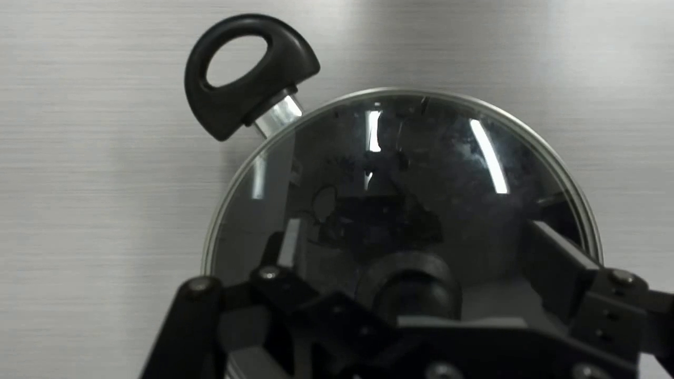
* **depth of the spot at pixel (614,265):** 14.3in
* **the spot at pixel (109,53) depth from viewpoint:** 13.3in
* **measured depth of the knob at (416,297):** 7.9in
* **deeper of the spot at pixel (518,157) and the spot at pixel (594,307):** the spot at pixel (518,157)
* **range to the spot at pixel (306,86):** 13.4in
